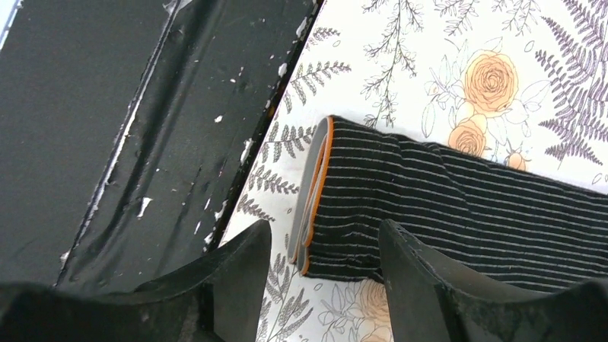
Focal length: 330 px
the flowered cover @ (504,79) left/right from fingers (millimeters; positive means left)	-114
range to the pinstriped fabric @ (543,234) from gripper tips (millimeters)	149
tool tip to the flowered cover @ (504,79) along axis (millimeters)	103
